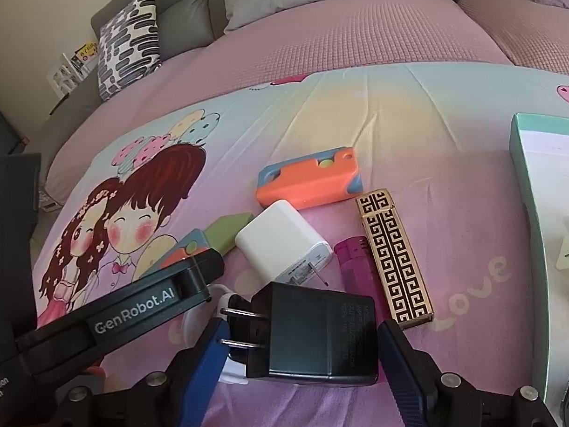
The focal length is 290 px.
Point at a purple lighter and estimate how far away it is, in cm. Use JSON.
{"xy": [353, 264], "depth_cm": 15.0}
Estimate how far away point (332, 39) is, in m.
0.346
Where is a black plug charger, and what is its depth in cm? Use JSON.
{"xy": [314, 338], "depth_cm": 10.1}
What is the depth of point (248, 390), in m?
0.143
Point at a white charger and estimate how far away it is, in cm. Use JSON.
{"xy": [281, 240], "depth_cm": 15.8}
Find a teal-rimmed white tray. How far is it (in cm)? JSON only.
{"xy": [524, 180], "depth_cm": 12.0}
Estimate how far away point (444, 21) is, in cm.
30.4
